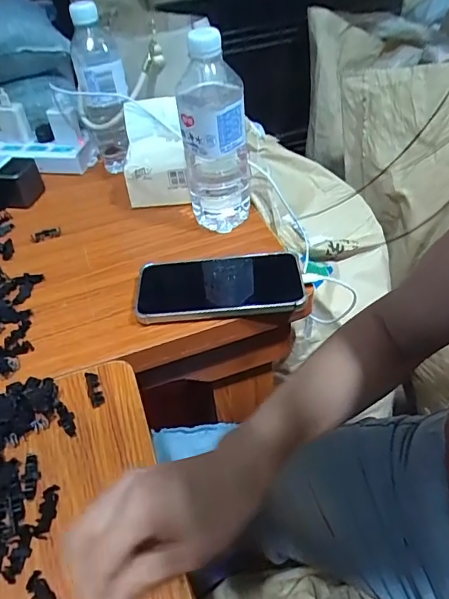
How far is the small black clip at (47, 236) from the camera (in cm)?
58.2
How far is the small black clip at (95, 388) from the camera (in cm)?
40.5
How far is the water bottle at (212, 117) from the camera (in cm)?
50.8
